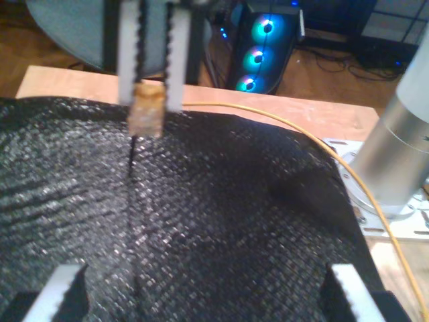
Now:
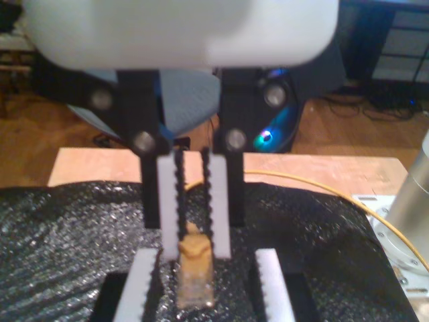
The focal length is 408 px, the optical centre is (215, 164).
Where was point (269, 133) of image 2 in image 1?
[252, 81]
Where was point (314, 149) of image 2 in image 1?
hidden
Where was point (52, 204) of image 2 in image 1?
[15, 115]
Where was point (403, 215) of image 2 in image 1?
[369, 158]
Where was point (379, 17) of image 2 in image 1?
out of view
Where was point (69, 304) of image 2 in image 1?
[27, 212]
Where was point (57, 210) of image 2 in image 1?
[20, 121]
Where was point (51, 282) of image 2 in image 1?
[9, 190]
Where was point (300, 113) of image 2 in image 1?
[285, 62]
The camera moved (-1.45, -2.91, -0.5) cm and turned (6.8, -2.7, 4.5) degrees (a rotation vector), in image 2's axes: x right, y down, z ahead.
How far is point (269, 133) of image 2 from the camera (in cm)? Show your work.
In image 1: (252, 81)
Lens distortion: small
Corrected for the turn = (252, 81) rotated by (-6.8, 2.7, -4.5) degrees = (266, 127)
Parallax in y = 127 - 133 = -6 px, too small to triangulate
Depth by eye ≈ 192.8 cm
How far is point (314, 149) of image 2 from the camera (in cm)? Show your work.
In image 1: hidden, so can't triangulate
Depth by eye ≈ 224.0 cm
